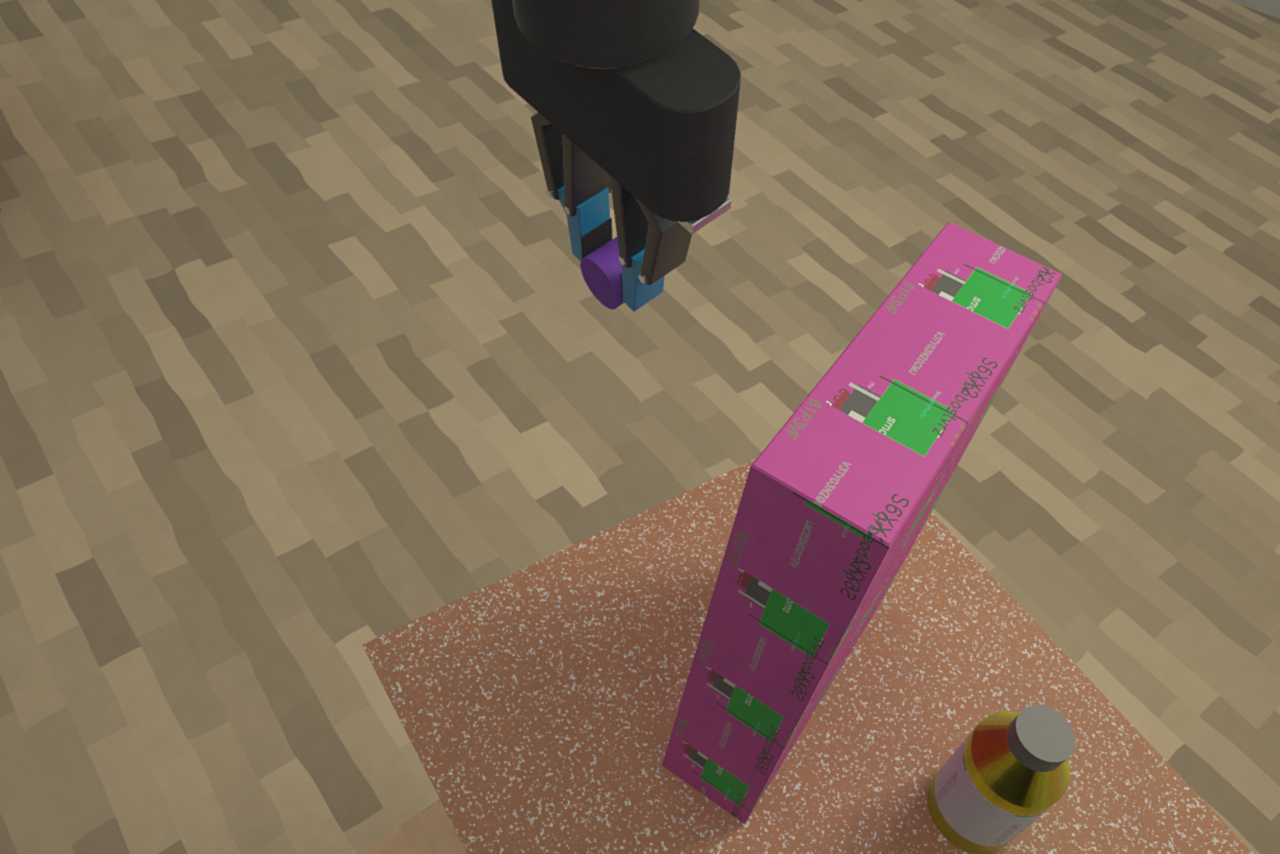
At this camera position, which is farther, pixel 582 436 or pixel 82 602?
pixel 582 436

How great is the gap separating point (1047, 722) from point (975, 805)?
6.5cm

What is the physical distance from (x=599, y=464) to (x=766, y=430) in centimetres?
27.9

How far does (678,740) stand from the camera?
553 mm

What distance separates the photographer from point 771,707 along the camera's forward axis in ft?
1.545

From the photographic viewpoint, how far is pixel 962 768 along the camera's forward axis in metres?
0.543

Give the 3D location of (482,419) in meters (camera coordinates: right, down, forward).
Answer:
(-0.245, -0.012, 1.572)

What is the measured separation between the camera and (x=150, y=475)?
4.745 ft

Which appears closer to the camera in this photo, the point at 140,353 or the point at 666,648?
the point at 666,648

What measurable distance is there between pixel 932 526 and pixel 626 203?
374 mm

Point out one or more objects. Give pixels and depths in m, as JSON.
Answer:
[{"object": "box", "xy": [846, 507], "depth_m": 0.361}]

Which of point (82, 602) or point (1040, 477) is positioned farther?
point (1040, 477)

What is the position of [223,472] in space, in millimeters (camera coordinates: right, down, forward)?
(-602, 66, 1462)

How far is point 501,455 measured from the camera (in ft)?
5.022

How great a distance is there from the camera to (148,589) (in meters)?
1.332

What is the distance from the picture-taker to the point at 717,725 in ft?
1.688

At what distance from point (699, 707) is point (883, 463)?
0.199 meters

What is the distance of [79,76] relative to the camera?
204.1cm
